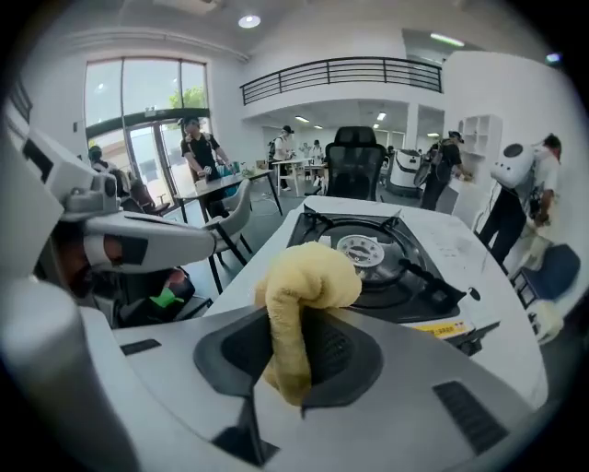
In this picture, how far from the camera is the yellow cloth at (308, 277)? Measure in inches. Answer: 3.4in
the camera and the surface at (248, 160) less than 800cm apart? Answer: yes
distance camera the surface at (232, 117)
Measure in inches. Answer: 144.6in
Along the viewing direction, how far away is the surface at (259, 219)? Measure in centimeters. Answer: 218.0cm
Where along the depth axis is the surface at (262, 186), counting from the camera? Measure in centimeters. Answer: 392.4cm
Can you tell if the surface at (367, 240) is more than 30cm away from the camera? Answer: no
